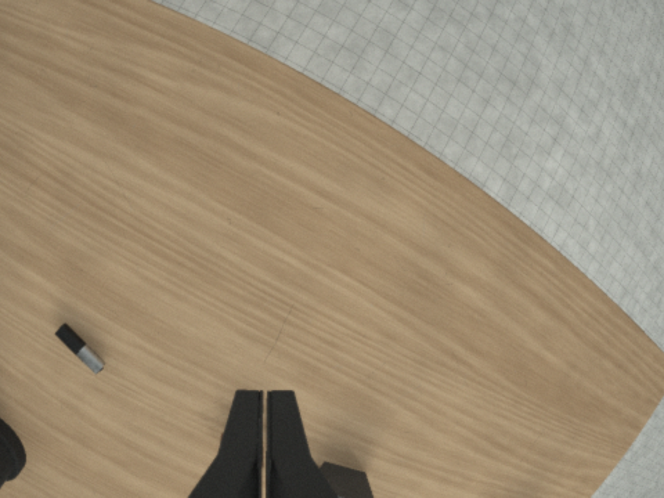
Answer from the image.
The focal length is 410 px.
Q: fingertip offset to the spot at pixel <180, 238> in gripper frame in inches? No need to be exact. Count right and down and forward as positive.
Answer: (-3, -1, 8)
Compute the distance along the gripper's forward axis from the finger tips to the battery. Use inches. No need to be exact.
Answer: 8
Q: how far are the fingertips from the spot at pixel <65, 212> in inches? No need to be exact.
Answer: 11
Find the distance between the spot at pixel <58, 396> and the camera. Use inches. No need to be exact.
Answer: 13
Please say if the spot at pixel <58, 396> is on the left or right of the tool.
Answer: left
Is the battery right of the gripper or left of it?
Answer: left
